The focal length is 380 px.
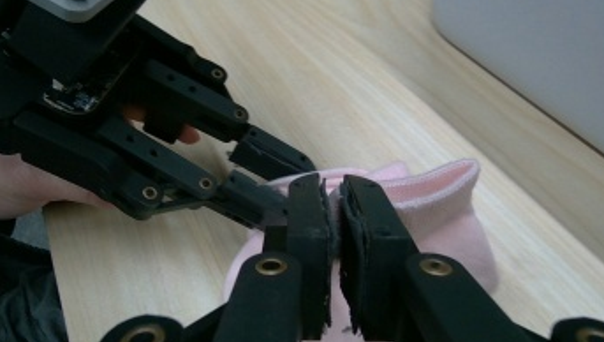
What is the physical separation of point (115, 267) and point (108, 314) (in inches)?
0.94

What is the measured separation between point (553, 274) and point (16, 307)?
12.61 inches

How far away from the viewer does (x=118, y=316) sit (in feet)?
0.59

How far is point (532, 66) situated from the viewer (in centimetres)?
19.1

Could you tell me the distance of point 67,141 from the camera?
132 millimetres

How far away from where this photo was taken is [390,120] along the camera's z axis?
0.709ft

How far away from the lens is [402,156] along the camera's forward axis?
20.2 cm

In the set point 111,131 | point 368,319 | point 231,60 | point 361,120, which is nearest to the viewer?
point 368,319

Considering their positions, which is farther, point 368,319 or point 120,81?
point 120,81

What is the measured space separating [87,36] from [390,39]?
0.19 m

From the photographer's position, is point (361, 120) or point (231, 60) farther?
point (231, 60)

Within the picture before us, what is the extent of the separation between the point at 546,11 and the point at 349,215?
146 millimetres

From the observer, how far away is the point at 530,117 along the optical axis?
0.665 feet

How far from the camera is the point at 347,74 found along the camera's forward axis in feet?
0.79

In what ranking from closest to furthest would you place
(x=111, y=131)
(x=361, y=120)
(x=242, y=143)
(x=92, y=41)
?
(x=92, y=41) → (x=111, y=131) → (x=242, y=143) → (x=361, y=120)

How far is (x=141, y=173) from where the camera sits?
14.9 cm

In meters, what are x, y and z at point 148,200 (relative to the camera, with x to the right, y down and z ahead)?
(-0.058, 0.011, 0.145)

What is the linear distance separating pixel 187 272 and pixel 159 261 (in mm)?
17

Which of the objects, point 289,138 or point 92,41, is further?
point 289,138

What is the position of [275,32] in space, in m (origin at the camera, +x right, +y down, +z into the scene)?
(-0.018, -0.097, 0.271)

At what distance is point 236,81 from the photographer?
9.92 inches

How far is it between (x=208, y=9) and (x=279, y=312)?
11.38 inches

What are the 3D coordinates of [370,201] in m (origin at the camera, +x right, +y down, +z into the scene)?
(0.016, 0.007, 0.091)
